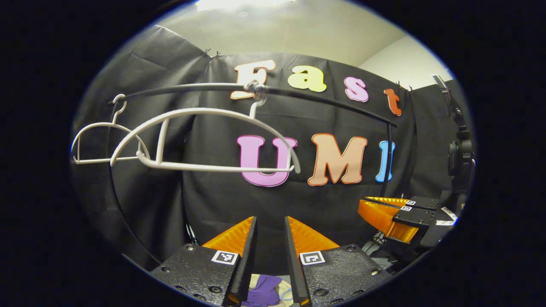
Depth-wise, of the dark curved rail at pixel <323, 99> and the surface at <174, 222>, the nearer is the dark curved rail at pixel <323, 99>.
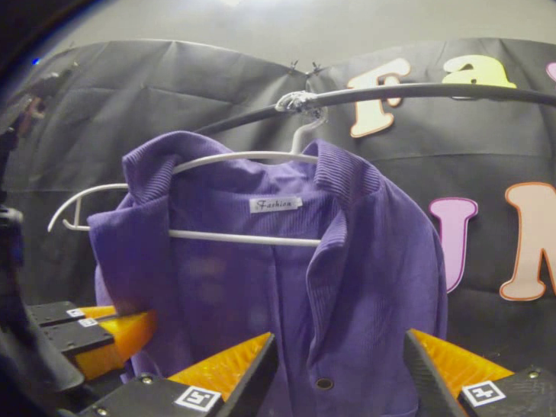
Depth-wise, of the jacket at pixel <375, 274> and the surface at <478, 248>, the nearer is the jacket at pixel <375, 274>.
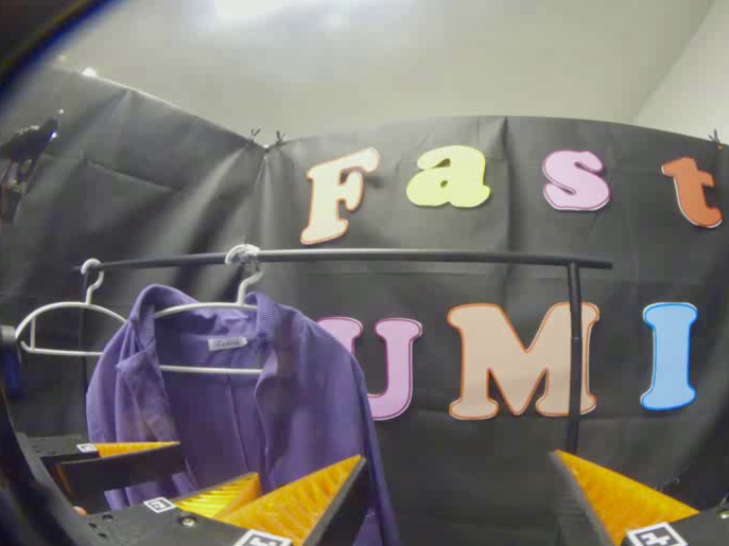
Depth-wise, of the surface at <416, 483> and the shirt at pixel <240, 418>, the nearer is the shirt at pixel <240, 418>.
